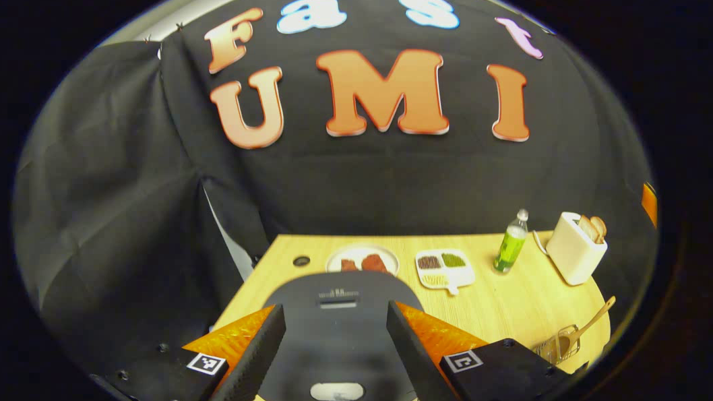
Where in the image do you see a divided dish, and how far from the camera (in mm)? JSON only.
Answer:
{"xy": [443, 270], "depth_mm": 536}

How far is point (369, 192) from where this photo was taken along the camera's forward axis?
0.71 metres

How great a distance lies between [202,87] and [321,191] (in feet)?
2.35

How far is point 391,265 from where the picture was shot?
0.59 m

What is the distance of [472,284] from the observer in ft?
1.56

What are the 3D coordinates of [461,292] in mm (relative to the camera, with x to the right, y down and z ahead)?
(278, 254, 457)

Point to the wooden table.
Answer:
(506, 304)

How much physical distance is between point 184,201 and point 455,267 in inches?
40.34

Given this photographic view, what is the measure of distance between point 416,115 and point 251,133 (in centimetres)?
55.6

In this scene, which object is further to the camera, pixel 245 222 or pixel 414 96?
pixel 245 222

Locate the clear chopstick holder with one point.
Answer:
(552, 344)

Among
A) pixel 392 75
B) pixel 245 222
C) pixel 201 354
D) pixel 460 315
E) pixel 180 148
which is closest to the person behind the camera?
pixel 201 354

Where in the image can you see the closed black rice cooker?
(338,341)

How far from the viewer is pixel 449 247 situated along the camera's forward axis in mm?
649

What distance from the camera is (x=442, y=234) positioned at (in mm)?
734

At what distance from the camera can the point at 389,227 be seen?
76.7 cm

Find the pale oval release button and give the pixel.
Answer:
(337, 391)

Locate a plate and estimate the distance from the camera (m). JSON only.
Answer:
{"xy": [363, 260], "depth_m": 0.618}

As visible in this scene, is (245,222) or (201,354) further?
(245,222)

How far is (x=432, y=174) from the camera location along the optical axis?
63.7 cm

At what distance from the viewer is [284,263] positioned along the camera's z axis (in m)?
0.63

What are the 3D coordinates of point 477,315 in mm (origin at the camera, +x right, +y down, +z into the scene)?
(294, 287, 375)

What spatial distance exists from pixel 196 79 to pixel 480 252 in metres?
1.30
